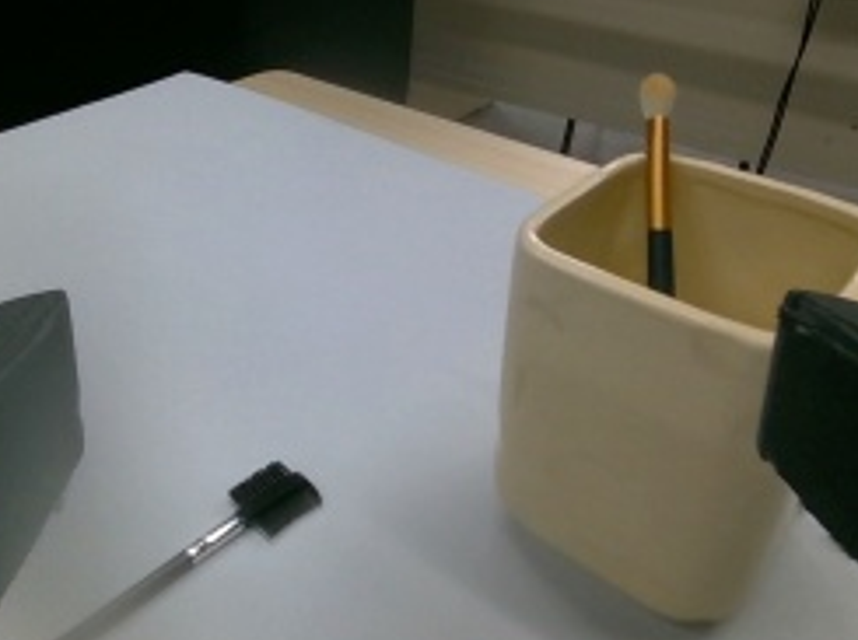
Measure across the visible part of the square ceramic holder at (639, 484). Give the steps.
True size ≈ 12.9 cm
Opposite edges: (570, 553), (744, 171)
Size in the image = √((744 − 570)² + (553 − 171)²) = 420 px
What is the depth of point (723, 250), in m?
0.241
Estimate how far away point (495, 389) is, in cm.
31.5
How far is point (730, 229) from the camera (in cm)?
23.7
